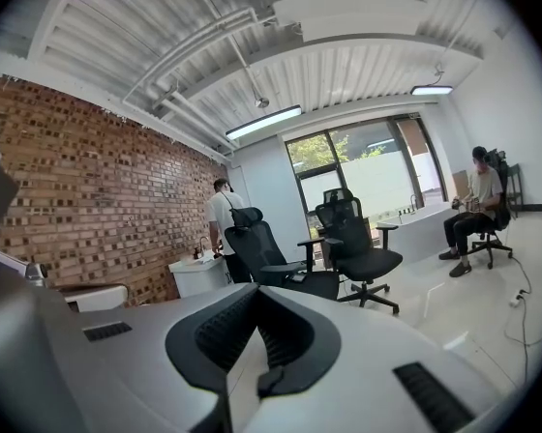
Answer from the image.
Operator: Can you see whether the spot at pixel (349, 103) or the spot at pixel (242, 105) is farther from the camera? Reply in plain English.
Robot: Comparing the spot at pixel (349, 103) with the spot at pixel (242, 105), the object at greater depth is the spot at pixel (349, 103).
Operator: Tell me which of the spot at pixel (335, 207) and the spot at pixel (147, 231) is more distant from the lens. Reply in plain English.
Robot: Between the spot at pixel (147, 231) and the spot at pixel (335, 207), the one that lies farther from the camera is the spot at pixel (335, 207).
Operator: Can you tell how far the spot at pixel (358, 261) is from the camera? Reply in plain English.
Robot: The camera is separated from the spot at pixel (358, 261) by 1.17 metres.
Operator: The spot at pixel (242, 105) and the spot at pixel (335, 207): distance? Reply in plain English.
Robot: A string stretched from the spot at pixel (242, 105) to the spot at pixel (335, 207) would measure 2.09 metres.
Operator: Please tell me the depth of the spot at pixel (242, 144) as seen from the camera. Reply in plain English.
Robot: Looking through the camera, the spot at pixel (242, 144) is about 2.91 metres away.
